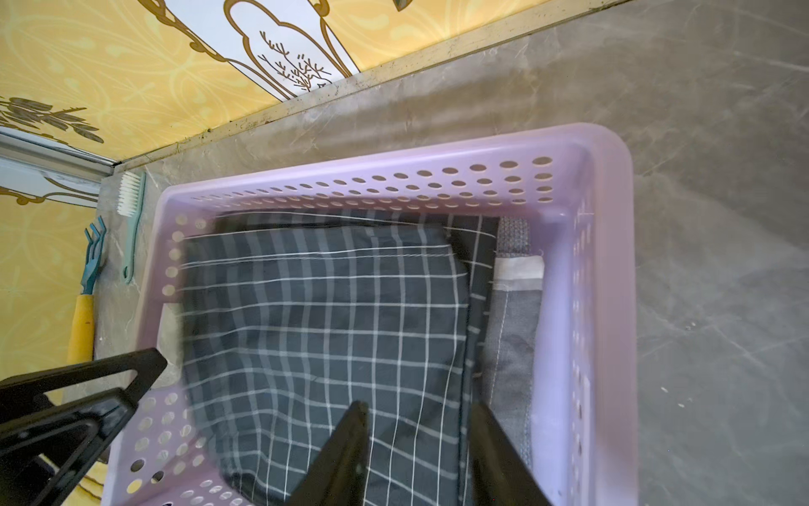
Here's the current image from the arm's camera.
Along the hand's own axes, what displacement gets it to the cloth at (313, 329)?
Left 73 mm / down 51 mm / forward 100 mm
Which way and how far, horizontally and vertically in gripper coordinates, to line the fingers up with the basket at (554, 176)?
Right 70 mm / up 57 mm
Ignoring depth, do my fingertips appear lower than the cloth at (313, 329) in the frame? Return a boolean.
True
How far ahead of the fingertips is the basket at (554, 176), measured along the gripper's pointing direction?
80 mm
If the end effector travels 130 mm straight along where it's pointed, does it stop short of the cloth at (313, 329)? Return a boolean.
False
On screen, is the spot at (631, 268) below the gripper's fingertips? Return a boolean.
False
